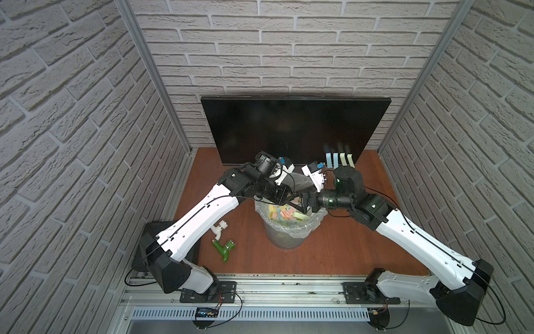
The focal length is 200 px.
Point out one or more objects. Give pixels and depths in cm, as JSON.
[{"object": "left controller board", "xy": [200, 312], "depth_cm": 73.4}]
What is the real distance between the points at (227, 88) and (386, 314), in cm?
112.2
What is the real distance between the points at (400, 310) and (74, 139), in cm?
116.9
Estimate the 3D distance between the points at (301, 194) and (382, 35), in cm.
72.1
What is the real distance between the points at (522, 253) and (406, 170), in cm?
53.4
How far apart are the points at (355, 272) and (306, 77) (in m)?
0.864
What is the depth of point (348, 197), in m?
0.528
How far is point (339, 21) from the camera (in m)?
0.753
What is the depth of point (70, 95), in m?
0.529
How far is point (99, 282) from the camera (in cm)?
64.0
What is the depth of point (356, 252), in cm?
85.6
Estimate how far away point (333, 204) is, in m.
0.578
